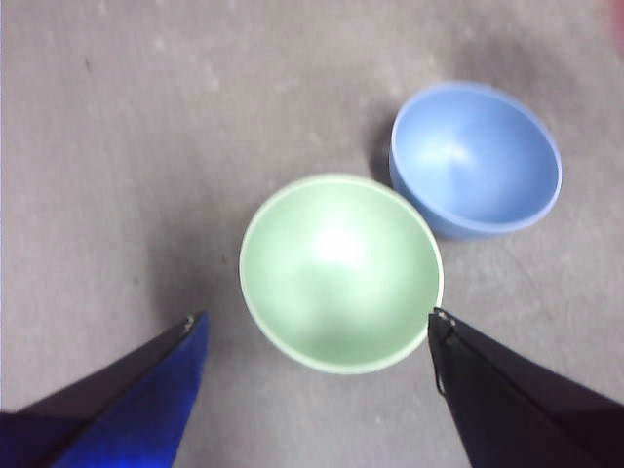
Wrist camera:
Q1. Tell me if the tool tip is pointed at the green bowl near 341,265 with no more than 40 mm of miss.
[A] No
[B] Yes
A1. [A]

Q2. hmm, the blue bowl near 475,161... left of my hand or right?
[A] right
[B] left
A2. [A]

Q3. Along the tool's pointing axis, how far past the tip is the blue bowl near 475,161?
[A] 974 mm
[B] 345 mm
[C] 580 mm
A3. [B]

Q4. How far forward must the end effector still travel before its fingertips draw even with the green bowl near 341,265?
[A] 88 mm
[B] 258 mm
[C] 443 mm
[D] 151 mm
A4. [B]

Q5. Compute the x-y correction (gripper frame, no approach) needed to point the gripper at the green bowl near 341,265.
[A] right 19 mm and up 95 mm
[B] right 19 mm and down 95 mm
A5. [B]

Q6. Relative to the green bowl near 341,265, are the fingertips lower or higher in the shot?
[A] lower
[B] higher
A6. [A]

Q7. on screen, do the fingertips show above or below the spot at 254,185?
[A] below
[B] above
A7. [A]

